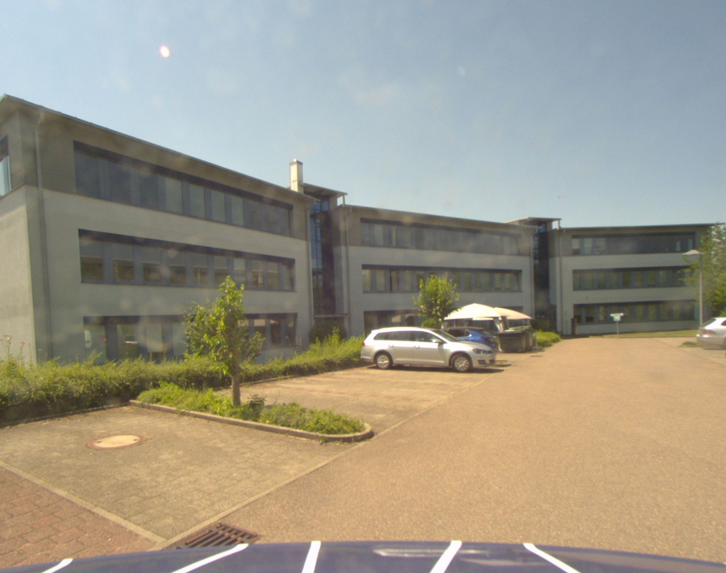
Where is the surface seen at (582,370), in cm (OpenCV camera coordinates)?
(657, 263, 1326)

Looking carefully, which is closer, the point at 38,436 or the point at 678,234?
the point at 38,436

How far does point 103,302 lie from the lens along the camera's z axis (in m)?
14.7

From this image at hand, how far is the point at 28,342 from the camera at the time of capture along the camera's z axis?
12.8 metres

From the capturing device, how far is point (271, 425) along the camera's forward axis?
591 cm

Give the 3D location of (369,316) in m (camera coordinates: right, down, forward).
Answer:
(0.31, 2.43, 31.99)

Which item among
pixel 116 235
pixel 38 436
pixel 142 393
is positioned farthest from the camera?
pixel 116 235

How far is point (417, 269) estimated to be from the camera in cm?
3226

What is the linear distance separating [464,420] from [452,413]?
1.90ft

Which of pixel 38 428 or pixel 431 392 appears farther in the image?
pixel 431 392

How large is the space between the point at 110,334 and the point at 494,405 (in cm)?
1403

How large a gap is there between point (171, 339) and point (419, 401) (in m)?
12.7

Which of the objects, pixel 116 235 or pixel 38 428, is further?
pixel 116 235

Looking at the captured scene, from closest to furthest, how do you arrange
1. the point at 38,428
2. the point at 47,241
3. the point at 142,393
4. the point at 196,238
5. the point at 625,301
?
1. the point at 38,428
2. the point at 142,393
3. the point at 47,241
4. the point at 196,238
5. the point at 625,301

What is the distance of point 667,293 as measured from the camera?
43.0 metres

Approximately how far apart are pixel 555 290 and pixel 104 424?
40.9 m

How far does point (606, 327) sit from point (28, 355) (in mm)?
44481

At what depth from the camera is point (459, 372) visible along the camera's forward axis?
13.2 m

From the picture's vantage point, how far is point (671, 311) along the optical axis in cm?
4316

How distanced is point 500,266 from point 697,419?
31254mm

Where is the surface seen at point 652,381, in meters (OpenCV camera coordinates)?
(7.00, 2.39, 10.88)

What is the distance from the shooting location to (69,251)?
13.9 meters

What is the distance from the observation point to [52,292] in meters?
13.2
